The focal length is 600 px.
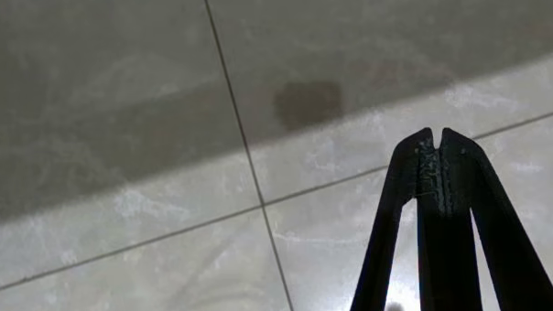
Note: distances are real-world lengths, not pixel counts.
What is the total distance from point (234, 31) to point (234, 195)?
0.227 meters

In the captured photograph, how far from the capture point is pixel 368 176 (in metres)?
0.721

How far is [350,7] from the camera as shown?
80.8 cm

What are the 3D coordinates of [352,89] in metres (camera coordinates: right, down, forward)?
(0.097, -0.085, 0.765)

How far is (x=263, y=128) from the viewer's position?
767 mm

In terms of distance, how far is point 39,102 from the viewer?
829mm

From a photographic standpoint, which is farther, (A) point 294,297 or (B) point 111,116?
(B) point 111,116

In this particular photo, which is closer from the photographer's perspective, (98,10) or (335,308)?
(335,308)

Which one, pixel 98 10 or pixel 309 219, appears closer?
pixel 309 219

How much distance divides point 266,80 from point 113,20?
227 millimetres

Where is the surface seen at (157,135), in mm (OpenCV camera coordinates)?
(-145, -24, 787)

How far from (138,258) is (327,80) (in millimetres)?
316

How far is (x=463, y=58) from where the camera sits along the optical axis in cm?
75.5

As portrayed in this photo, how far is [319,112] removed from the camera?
0.762 m

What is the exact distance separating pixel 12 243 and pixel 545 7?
73.2cm

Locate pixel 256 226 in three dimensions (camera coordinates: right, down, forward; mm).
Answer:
(-22, 85, 725)

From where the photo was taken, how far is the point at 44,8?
88.0 cm

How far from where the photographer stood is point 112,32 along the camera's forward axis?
84.9 cm

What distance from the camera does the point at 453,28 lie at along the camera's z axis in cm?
77.2

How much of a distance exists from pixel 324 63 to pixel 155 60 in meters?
0.220

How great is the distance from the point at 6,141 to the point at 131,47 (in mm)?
192
